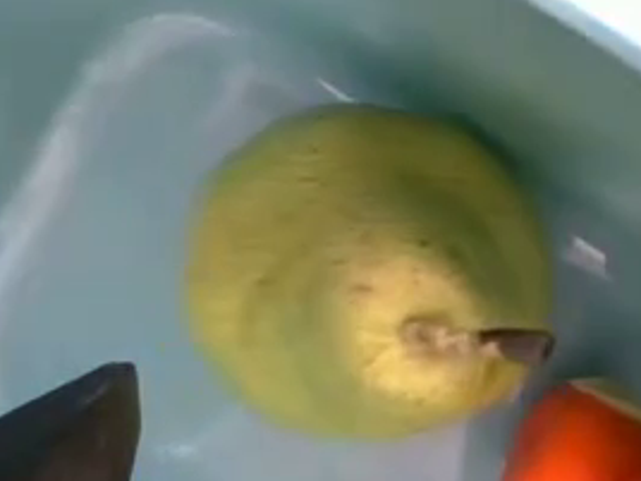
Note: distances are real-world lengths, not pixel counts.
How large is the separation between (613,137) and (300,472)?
12.6 cm

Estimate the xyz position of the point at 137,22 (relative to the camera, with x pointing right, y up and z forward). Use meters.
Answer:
(-0.051, 0.061, 0.224)

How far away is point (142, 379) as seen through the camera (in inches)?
9.07

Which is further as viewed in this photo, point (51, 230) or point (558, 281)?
point (51, 230)

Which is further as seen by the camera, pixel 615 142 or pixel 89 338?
pixel 89 338

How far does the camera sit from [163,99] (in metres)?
0.223

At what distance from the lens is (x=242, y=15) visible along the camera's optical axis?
21.8 cm

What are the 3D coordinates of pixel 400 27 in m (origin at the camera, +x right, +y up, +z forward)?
(0.022, 0.057, 0.211)

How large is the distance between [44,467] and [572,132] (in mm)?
163

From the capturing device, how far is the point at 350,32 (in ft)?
0.703

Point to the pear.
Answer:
(369, 307)

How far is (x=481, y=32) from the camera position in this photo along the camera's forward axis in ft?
0.680

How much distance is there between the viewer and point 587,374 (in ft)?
0.661

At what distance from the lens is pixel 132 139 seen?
0.740 feet

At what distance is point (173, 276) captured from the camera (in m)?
0.225

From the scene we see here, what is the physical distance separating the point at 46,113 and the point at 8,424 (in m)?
0.165

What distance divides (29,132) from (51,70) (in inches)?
0.76
